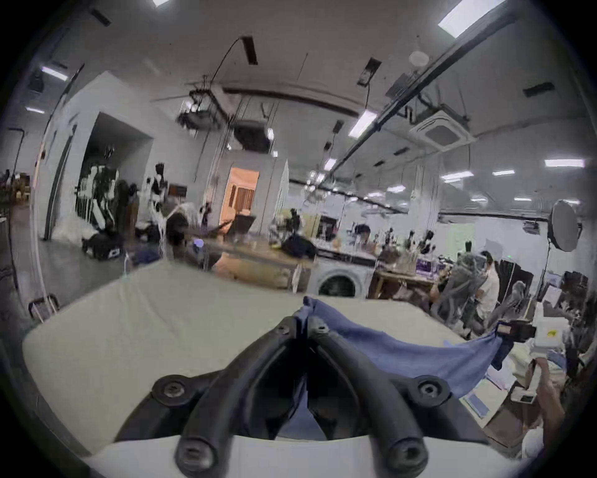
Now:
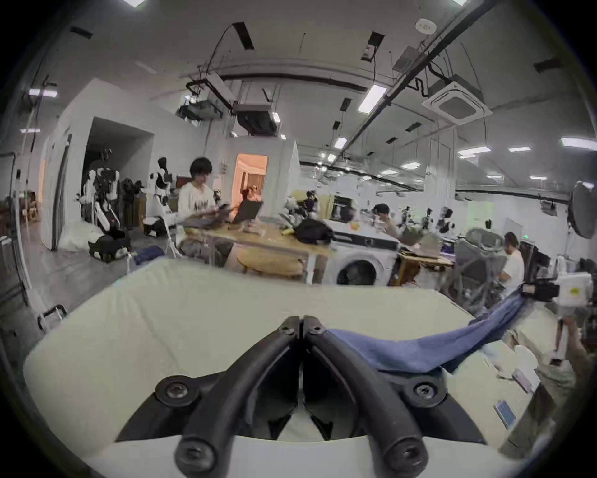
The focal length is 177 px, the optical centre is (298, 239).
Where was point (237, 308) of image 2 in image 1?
[233, 307]
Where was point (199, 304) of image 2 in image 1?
[200, 302]
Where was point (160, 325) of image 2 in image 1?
[167, 316]
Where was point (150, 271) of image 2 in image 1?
[152, 271]
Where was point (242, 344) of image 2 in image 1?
[238, 334]
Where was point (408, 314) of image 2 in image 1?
[381, 322]
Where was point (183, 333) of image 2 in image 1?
[188, 323]
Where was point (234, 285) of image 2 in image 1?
[229, 289]
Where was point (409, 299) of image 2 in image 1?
[383, 310]
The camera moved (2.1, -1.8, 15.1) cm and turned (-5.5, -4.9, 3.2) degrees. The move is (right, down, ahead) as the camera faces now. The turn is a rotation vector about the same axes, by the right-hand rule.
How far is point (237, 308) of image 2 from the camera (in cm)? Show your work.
Match in image 1: (233, 307)
Lens distortion: too large to triangulate
Estimated depth ~ 64.0 cm
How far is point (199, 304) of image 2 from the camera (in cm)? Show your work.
Match in image 1: (200, 302)
Lens distortion: too large to triangulate
Estimated depth ~ 59.1 cm
